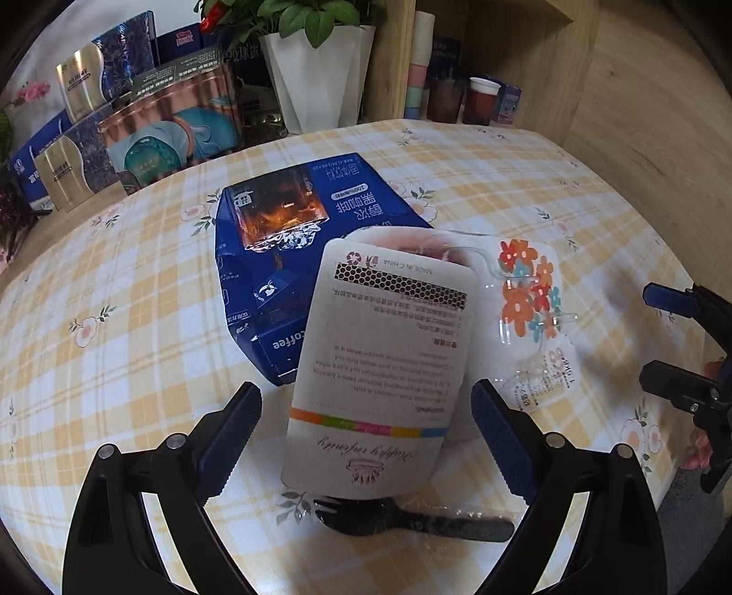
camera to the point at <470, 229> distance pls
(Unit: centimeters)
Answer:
The camera is 22.7 centimeters from the point at <470, 229>.
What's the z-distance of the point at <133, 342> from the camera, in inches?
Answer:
Around 5.8 inches.
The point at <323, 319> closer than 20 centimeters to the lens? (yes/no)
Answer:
yes
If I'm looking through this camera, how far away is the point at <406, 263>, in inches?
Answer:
That's 4.5 inches.
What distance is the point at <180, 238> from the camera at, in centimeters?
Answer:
20.8 centimeters, roughly.
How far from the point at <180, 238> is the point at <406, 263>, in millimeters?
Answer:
That's roughly 209 millimeters.
